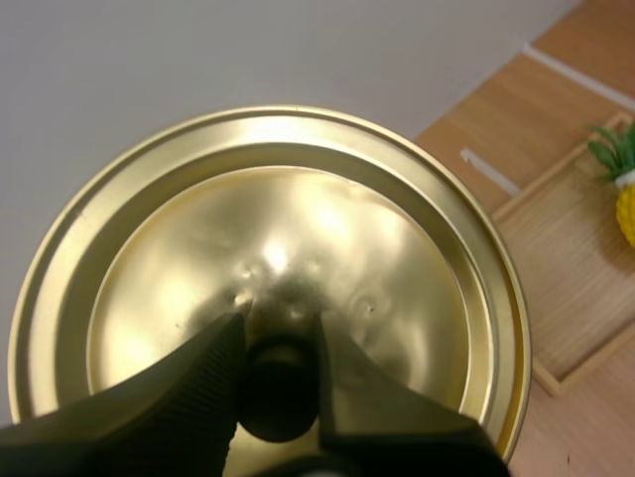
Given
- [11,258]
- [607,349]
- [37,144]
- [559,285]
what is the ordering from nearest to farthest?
[37,144], [11,258], [607,349], [559,285]

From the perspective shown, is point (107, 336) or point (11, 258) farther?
point (11, 258)

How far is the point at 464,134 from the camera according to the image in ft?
1.564

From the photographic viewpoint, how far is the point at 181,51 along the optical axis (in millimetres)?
254

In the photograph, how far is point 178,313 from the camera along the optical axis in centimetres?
14.0

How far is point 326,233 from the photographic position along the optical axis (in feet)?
0.480

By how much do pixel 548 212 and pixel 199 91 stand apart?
357 millimetres

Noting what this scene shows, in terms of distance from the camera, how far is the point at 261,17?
0.890 feet

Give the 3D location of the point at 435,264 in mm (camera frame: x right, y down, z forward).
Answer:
(42, 10, 147)

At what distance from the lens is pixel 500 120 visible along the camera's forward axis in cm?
46.9

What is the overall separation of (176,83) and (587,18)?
521 millimetres

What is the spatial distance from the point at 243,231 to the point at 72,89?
6.81 inches

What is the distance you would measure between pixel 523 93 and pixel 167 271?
0.489 metres

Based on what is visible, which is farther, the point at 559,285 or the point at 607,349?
the point at 559,285

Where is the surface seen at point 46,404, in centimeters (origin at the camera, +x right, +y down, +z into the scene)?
(-9.5, 5.7, 13.0)

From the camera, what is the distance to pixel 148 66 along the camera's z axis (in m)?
0.248

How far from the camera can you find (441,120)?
19.48 inches
